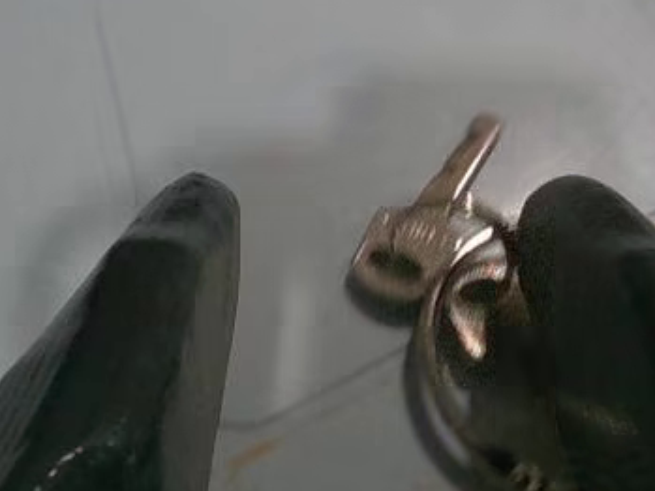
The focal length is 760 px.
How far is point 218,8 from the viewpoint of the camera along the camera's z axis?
0.15 meters

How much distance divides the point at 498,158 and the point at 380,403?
0.04m

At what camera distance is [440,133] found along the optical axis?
5.00 inches

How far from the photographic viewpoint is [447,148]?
0.410ft

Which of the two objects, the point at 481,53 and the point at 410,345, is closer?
the point at 410,345

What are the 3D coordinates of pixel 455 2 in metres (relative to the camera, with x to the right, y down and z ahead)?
(0.025, -0.047, 0.145)

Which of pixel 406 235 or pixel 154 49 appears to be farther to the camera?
pixel 154 49

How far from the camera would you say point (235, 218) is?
109 millimetres

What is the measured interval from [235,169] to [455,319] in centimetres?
4.4

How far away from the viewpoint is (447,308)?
4.26 inches

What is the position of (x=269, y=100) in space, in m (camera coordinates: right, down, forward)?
(-0.010, -0.026, 0.134)

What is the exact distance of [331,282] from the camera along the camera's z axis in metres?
0.11

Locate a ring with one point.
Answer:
[455,270]

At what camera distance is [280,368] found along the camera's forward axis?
0.11 m

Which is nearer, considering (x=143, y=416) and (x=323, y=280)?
(x=143, y=416)

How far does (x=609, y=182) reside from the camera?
12.0 centimetres

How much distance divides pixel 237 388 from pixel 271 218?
2.7cm

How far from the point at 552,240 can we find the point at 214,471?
53mm
